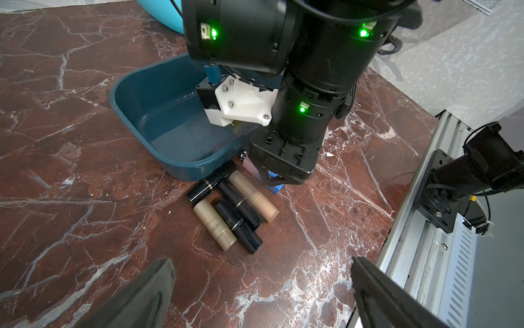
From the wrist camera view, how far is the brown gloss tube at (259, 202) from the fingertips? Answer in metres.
Something like 0.160 metres.
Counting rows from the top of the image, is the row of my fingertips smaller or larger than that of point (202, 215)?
The row number is larger for the fingertips.
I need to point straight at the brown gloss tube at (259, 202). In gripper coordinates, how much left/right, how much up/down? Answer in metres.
The gripper should go 0.002 metres left and 0.073 metres down.
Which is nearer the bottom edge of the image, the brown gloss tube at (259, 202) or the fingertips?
The fingertips are nearer the bottom of the image than the brown gloss tube at (259, 202).
